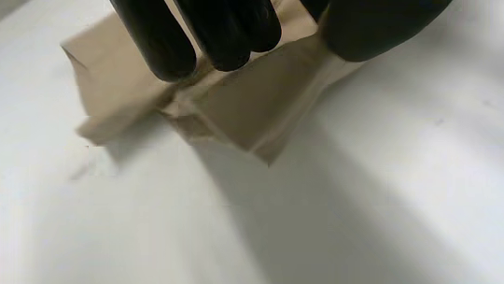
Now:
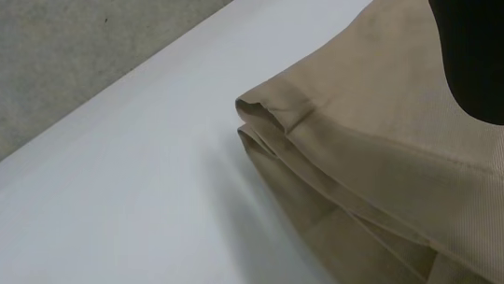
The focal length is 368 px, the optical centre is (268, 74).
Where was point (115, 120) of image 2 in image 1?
[62, 15]
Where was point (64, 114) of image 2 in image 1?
[10, 11]
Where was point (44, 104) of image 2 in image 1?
out of view
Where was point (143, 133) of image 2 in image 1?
[89, 24]
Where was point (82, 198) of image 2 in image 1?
[48, 71]
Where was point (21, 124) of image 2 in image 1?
out of view
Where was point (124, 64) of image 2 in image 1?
out of view
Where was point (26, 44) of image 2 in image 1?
out of view
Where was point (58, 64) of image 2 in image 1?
out of view
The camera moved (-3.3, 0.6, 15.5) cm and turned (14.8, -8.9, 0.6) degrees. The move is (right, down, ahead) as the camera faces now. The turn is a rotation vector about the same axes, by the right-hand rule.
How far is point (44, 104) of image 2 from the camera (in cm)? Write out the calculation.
Match in image 1: out of view, so can't triangulate
Depth ~ 64.9 cm
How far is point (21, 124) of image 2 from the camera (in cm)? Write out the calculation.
Match in image 1: out of view, so can't triangulate
Depth ~ 64.4 cm
